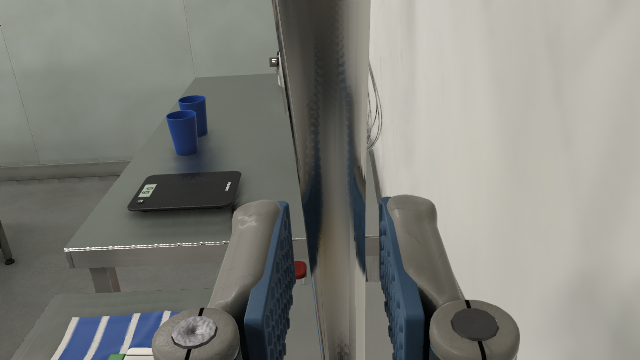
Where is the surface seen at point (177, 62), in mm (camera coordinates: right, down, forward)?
(-817, -674, 3342)

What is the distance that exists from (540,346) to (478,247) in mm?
114

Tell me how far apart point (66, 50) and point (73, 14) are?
214 mm

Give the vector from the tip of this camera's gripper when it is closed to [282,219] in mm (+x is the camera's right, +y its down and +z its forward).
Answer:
(-12, -13, 0)

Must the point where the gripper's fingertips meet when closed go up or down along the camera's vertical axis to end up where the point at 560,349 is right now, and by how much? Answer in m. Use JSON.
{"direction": "down", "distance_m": 0.045}

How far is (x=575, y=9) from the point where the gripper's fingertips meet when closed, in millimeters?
135

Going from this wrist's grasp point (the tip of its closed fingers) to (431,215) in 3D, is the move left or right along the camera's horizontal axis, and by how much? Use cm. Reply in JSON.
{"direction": "right", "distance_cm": 2.2}

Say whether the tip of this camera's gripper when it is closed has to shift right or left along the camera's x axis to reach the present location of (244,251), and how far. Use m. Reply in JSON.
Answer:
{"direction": "left", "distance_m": 0.020}

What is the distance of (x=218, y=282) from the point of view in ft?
0.380

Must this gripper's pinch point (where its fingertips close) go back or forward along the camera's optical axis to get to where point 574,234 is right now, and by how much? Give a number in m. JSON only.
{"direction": "forward", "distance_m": 0.077}

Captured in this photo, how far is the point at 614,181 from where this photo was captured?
7.03 inches

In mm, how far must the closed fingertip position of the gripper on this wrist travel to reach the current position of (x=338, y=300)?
16

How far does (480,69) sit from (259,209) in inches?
9.42

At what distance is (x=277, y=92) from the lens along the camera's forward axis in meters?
1.939

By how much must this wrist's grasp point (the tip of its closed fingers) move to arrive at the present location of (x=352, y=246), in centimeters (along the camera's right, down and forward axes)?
(0.4, -0.6, 0.2)

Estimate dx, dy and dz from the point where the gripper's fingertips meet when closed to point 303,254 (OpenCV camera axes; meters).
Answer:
(-0.035, 0.118, 0.959)

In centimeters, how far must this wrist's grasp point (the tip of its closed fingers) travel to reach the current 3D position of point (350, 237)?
0.9

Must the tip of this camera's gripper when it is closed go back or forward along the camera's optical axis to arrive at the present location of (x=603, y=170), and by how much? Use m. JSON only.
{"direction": "forward", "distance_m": 0.051}

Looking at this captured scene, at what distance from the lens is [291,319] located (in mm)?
916

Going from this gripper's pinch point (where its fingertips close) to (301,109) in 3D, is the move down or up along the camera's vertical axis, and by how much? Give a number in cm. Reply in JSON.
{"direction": "up", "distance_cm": 3.6}
